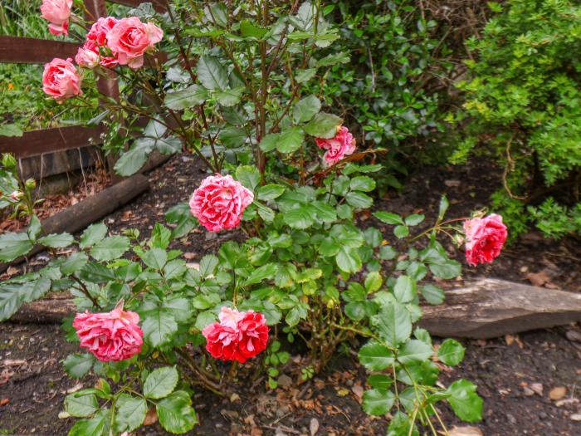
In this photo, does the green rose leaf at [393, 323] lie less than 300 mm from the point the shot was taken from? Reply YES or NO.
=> NO
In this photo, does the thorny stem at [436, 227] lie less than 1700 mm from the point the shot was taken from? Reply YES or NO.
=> YES
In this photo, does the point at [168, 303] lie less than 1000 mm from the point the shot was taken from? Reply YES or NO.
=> YES
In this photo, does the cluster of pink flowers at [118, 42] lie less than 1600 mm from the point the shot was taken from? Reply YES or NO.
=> YES
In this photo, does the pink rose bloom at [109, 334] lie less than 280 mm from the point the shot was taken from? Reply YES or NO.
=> NO
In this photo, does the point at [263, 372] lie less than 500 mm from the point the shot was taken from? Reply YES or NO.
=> NO
